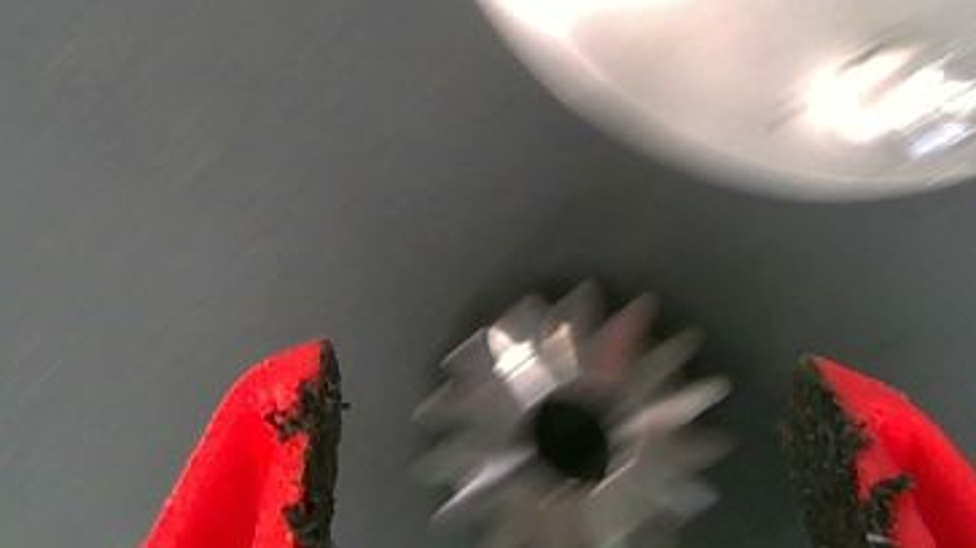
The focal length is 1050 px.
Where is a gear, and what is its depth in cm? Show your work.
Pixel: (571, 452)
Endpoints: (458, 523), (692, 356)
Size in pixels = √((692 − 458)² + (523 − 356)²) = 287 px
Physical size ≈ 4.7 cm
Distance = focal length × physical size ÷ size in pixels = 1050 × 4.7 ÷ 287 = 17.2 cm
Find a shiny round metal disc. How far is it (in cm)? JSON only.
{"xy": [781, 41], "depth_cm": 16.6}
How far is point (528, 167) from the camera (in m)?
0.170
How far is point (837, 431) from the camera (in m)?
0.087
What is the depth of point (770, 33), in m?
0.166
